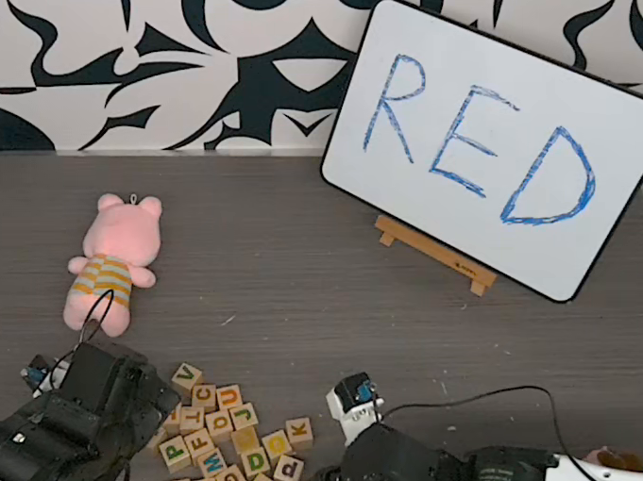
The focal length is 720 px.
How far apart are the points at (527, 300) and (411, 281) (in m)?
0.164
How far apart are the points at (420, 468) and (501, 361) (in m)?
0.461
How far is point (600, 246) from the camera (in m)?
0.935
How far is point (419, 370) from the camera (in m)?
0.974
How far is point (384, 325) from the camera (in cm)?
102.3
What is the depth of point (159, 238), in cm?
105.7
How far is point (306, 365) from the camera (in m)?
0.987
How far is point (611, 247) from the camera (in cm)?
93.5
